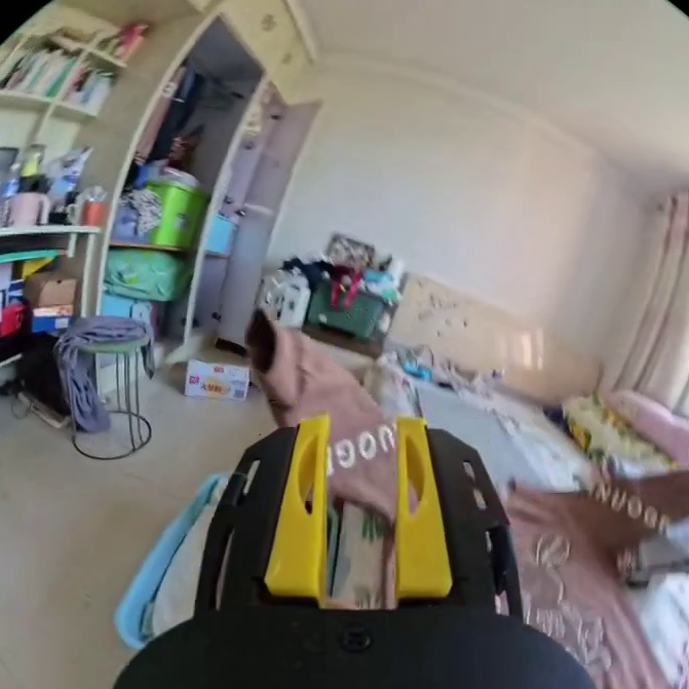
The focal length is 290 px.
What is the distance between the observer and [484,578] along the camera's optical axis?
48 millimetres

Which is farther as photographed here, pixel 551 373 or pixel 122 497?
pixel 551 373

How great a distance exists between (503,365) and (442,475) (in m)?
2.355

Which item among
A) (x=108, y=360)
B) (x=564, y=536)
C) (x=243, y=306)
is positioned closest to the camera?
(x=564, y=536)

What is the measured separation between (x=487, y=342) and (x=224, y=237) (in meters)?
2.181

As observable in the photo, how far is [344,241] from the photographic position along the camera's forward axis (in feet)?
7.166

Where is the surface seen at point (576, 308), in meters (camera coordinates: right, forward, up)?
(1.946, 1.998, 0.419)

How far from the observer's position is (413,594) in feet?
0.156

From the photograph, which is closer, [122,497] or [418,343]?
[122,497]

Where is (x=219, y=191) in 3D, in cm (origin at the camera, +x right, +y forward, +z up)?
(-79.6, 167.7, 101.3)

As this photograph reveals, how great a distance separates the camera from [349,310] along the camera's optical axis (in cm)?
190.1

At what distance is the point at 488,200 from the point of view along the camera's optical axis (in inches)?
77.69

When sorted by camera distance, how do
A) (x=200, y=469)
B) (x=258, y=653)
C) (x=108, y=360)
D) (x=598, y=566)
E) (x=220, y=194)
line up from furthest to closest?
(x=220, y=194), (x=108, y=360), (x=200, y=469), (x=598, y=566), (x=258, y=653)

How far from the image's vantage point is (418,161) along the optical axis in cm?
199.8

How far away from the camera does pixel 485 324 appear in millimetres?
2088

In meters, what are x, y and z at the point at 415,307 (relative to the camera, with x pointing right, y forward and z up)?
(0.519, 2.126, 0.286)

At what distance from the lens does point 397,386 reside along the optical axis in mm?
1342

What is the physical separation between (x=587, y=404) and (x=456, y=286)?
1281 millimetres

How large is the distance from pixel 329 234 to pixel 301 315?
0.740 m

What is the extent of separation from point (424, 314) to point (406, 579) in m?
2.168

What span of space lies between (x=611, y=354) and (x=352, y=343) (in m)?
2.256

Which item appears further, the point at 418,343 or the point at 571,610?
the point at 418,343

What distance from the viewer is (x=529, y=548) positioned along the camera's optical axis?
42.0 centimetres
